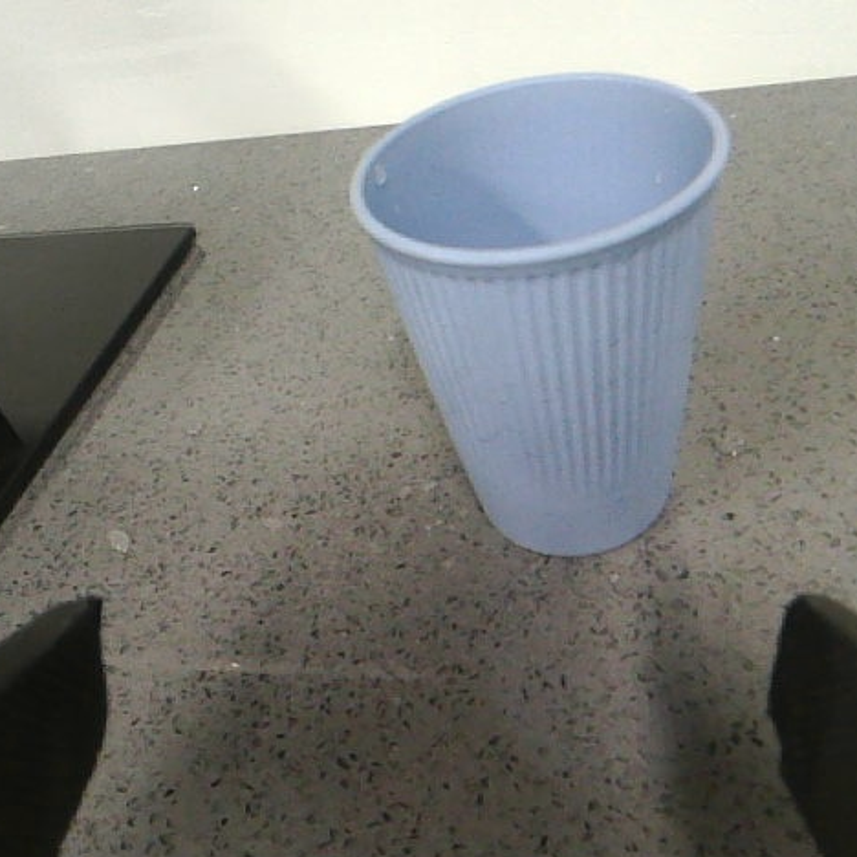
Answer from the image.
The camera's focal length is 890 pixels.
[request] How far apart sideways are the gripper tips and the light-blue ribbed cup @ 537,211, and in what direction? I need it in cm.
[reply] Right: 2.5 centimetres
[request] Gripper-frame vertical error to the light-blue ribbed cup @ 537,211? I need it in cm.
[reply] Up: 3.9 centimetres
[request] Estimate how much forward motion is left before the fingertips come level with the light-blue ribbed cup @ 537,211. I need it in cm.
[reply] 14.7 centimetres
